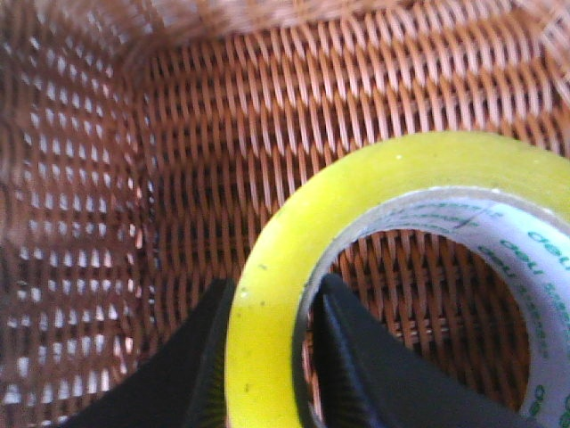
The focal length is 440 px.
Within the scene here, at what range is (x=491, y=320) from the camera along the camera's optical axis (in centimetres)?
16.3

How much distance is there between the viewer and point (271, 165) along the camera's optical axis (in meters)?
0.194

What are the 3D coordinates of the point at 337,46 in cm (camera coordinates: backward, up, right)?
(-20.2, 6.8, 2.4)

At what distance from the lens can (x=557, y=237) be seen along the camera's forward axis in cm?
10.3

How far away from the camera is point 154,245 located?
0.196 meters

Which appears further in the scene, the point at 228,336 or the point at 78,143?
the point at 78,143

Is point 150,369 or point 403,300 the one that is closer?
point 150,369

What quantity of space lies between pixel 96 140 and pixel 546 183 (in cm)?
16.9

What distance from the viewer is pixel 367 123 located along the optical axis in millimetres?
188

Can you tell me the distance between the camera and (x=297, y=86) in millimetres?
203

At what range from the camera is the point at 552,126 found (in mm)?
173

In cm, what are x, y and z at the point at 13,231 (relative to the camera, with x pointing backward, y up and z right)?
(-15.2, -1.3, -9.4)

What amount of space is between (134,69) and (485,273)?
0.183 meters

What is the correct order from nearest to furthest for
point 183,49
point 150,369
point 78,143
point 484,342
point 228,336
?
point 150,369, point 228,336, point 484,342, point 78,143, point 183,49

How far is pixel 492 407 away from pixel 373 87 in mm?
154

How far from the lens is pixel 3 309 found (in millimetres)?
142

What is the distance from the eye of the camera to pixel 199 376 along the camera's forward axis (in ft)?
0.222

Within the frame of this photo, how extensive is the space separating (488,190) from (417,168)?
0.016 metres

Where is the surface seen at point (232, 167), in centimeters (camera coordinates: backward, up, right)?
(-19.9, 1.2, -2.4)

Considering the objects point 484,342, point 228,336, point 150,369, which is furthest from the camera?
point 484,342

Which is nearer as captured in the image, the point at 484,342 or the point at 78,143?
the point at 484,342

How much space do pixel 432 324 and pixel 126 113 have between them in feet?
0.535

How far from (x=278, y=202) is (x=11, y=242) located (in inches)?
3.89
